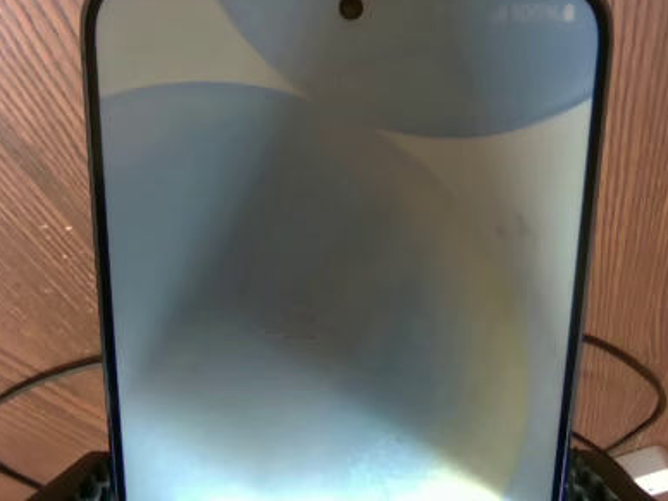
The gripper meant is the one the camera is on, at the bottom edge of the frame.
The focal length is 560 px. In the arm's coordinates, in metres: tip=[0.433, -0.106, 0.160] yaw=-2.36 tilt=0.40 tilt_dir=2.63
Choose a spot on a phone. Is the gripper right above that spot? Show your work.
Phone: pixel (291, 388)
Going straight down, the gripper lands at: (316, 486)
Error right in the image ≈ -0.003 m
Error up in the image ≈ 0.021 m
Image right, in the arm's axes = (cos(yaw), sin(yaw)) = (cos(-2.36), sin(-2.36)) = (-0.710, -0.704)
Image up, in the arm's axes = (-sin(yaw), cos(yaw)) = (0.704, -0.710)
Move = error right × image right + error up × image up = -0.003 × (-0.710, -0.704) + 0.021 × (0.704, -0.710) = (0.017, -0.013) m
Target = tip + move = (0.433, -0.106) + (0.017, -0.013) = (0.450, -0.119) m
Length of the move = √(0.017² + (-0.013)²) = 0.021 m
Lined up (within 0.02 m)? 0.021 ≥ 0.02, so no
